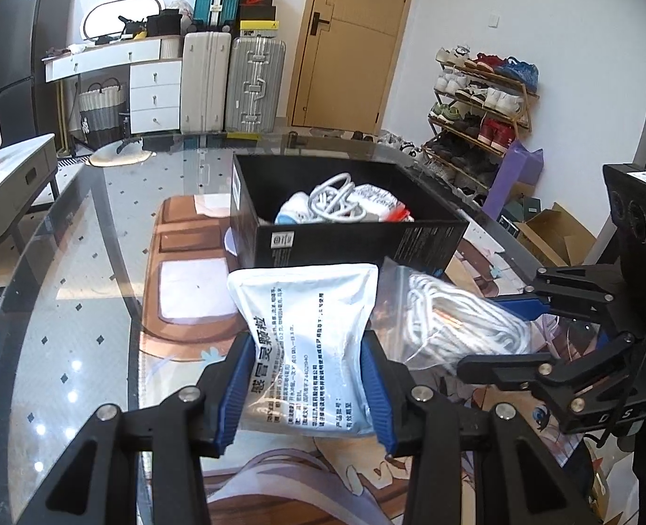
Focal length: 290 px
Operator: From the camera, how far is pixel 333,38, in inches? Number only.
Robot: 73.6
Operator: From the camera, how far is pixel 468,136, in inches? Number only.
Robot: 57.3
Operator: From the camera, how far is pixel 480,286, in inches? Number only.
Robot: 11.1
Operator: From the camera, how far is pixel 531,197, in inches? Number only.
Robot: 47.8
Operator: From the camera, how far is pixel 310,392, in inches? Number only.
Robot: 4.3
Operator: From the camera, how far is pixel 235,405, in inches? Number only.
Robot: 3.2
